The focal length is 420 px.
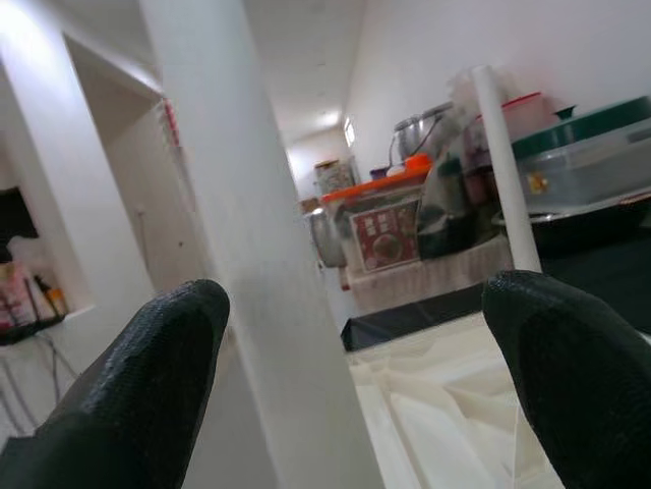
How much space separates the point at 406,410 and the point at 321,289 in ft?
1.370

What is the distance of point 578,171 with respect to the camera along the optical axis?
0.925 metres

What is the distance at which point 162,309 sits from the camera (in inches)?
3.00

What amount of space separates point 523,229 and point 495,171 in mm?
109

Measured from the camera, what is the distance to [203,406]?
8.4 centimetres

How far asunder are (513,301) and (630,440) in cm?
3.2

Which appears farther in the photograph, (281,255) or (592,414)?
(281,255)

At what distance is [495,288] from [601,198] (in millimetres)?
1012

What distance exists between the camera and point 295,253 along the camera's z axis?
0.109 meters

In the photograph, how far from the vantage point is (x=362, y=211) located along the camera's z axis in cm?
130.0

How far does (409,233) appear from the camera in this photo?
4.243 ft

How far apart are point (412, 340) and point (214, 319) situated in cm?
59.8

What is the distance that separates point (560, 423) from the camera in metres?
0.074

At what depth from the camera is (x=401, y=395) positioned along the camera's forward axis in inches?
20.24

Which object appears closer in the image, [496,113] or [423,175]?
[496,113]

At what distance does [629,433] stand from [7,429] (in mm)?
1559

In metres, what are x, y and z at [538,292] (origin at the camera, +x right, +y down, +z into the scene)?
(0.041, 0.010, 0.081)

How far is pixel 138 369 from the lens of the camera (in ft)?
0.209

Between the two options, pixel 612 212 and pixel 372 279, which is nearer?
pixel 612 212

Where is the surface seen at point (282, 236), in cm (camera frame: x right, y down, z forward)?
(-1.3, -0.2, 10.8)

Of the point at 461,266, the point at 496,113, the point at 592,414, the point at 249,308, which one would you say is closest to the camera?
the point at 592,414

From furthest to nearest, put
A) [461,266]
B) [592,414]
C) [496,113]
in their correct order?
[461,266] > [496,113] > [592,414]

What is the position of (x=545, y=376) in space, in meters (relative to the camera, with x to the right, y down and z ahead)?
(0.040, 0.025, 0.078)
